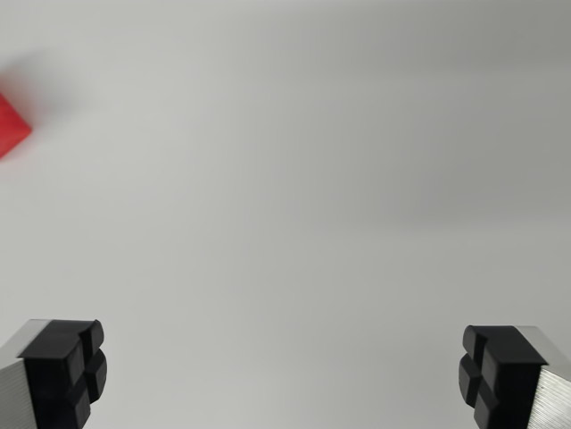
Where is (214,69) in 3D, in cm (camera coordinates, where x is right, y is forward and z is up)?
(-6.4, 37.0, 12.0)

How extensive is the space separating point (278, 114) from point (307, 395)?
29.1 centimetres

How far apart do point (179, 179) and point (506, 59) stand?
29.0 cm

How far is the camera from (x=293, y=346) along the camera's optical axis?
458 mm

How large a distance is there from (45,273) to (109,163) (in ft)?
0.428

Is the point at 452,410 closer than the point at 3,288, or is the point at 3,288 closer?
the point at 3,288

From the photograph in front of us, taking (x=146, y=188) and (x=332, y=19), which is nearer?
(x=332, y=19)

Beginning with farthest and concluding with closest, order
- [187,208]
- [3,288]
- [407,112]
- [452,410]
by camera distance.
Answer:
[452,410], [3,288], [187,208], [407,112]

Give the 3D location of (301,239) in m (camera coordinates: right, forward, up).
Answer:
(0.008, 0.419, -0.022)

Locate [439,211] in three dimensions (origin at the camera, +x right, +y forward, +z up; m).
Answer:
(0.133, 0.410, 0.004)

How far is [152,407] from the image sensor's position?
1.583ft

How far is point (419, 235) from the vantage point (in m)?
0.418

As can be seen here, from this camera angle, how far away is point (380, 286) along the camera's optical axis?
436mm

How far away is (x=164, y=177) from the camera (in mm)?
401

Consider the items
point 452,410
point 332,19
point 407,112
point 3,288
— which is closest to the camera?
point 332,19

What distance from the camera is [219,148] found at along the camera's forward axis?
1.286 feet

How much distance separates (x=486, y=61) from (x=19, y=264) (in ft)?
1.484

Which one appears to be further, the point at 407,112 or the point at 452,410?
the point at 452,410

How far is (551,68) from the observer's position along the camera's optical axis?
36.9cm

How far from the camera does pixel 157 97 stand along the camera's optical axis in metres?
0.378

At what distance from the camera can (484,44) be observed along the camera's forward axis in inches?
14.30

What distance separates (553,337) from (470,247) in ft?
0.446

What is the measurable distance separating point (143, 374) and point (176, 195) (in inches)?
7.84
